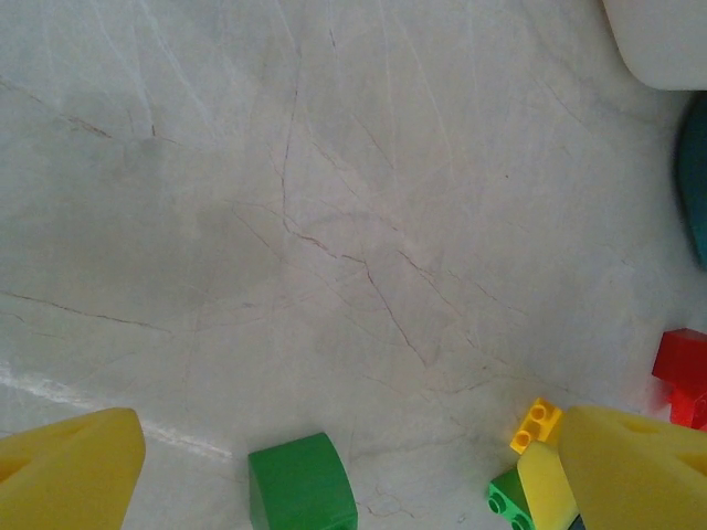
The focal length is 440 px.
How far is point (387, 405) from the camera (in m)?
0.185
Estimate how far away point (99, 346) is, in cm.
12.6
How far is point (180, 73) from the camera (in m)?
0.119
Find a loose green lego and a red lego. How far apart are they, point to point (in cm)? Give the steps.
Loose green lego: pixel (302, 484), depth ~ 15.3 cm
Red lego: pixel (684, 370), depth ~ 28.2 cm
Difference across the image ~ 23.8 cm
Depth difference = 28.2 - 15.3 = 12.9 cm
Distance = sqrt(difference across the image**2 + depth difference**2) = sqrt(23.8**2 + 12.9**2) = 27.1 cm
